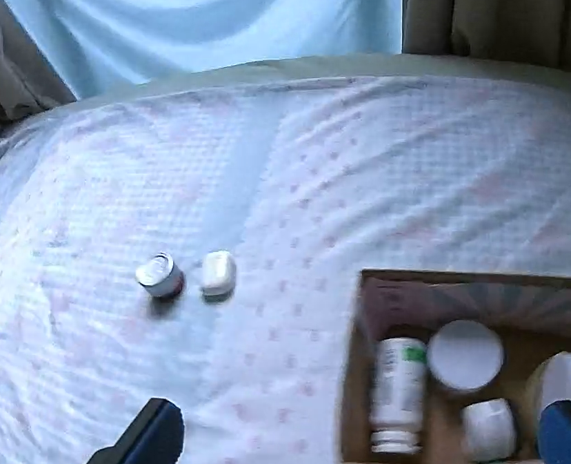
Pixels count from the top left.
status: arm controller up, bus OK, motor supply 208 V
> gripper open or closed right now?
It looks open, with the two dark tips well apart at the bottom corners.
> Can you tell how far the spot at (509, 57) is from the camera?
Estimated at 63.4 cm.
> Please estimate how far the spot at (160, 276) lies from the spot at (541, 65).
roughly 70.1 cm
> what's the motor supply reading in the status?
208 V
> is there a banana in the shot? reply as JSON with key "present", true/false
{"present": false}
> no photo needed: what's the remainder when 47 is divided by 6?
5
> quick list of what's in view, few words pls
patterned sheet, open box of containers, two small whitish items, curtains, gripper tips
> Along the viewing direction, how far away is the spot at (160, 276)?
The spot at (160, 276) sits about 46.1 cm away.
